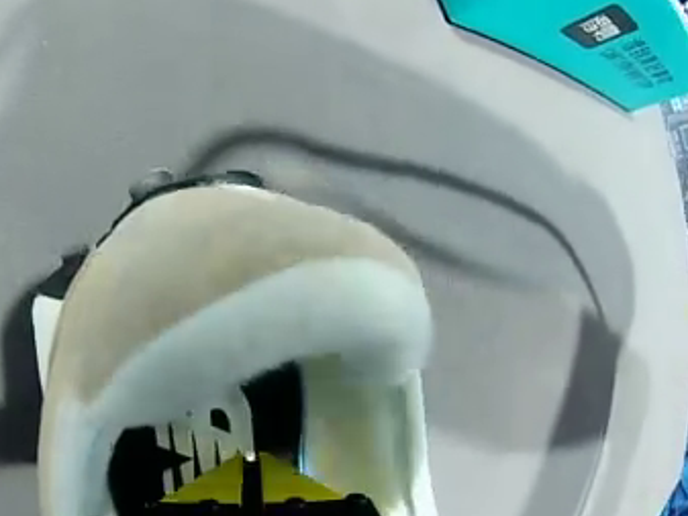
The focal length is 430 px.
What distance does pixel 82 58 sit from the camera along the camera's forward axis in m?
0.134

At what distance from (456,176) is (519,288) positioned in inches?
3.12

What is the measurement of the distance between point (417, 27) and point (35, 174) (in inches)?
8.62

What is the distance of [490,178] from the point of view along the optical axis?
0.246 metres

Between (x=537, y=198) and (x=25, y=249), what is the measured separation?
0.946ft

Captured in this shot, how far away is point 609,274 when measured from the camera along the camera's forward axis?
333mm

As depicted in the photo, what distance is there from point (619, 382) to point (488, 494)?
0.209m

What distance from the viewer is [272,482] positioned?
0.300 ft

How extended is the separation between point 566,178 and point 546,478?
0.721 feet

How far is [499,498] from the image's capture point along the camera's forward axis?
230 mm

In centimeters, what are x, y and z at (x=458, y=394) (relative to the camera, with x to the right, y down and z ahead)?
(6.2, 6.9, 21.4)

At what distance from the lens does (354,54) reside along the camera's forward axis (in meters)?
0.203

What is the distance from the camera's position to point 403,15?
0.229 metres

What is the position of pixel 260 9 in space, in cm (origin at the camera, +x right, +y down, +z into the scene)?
(-3.3, -11.9, 17.8)

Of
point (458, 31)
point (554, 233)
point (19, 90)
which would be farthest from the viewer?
point (554, 233)

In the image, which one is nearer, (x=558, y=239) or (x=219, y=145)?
(x=219, y=145)

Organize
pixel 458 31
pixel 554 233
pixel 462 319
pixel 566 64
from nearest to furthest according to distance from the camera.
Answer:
pixel 462 319 < pixel 458 31 < pixel 554 233 < pixel 566 64

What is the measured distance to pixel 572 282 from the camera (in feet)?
0.952

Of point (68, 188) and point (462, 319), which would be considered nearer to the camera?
point (68, 188)

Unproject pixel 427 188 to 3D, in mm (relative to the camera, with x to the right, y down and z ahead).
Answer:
(43, -35, 216)

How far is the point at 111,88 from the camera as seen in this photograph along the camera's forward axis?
139 mm

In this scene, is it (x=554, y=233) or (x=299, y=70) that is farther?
(x=554, y=233)

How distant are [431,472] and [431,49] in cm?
23.4
